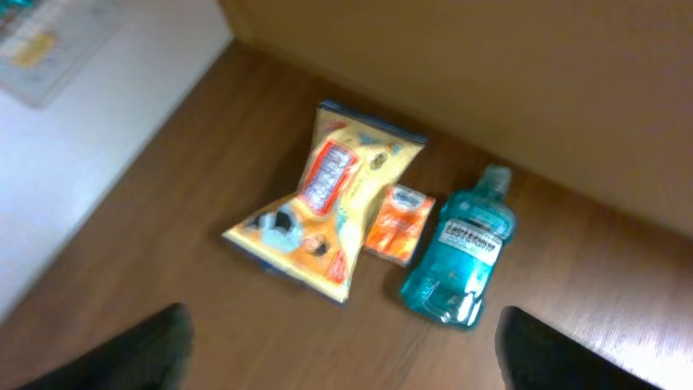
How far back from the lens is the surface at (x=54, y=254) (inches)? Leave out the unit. 16.8
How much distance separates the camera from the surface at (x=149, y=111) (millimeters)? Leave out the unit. 457
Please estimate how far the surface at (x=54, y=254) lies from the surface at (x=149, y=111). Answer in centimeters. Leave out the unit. 21.0
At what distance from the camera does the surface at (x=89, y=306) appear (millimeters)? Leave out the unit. 399
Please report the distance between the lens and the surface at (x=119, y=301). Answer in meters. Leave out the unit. 0.398
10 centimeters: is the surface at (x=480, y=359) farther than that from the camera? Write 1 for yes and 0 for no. 1
